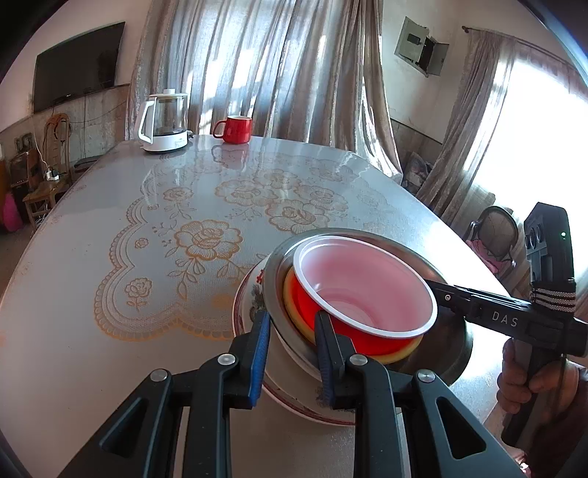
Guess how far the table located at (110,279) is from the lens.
~19.5 cm.
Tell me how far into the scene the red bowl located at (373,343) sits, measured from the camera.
~11.5 cm.
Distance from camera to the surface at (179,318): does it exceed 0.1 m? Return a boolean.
True
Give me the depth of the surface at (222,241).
~28.7 cm.
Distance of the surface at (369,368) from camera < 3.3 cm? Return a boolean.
False
